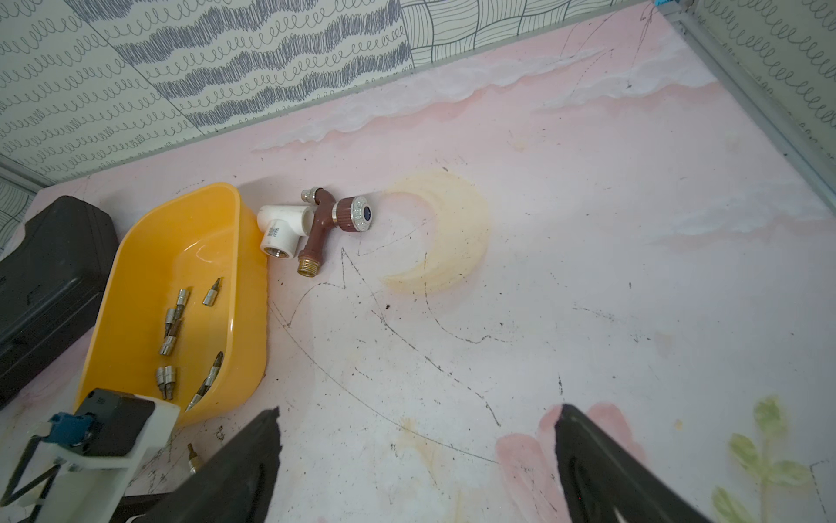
**Which way, right or left, must a person slide the yellow box located at (x=193, y=242) in this image to put it in line with the gripper?**
right

**Considering only straight-line distance, is the brown tap fitting within 13 cm of the gripper's fingertips?**
no

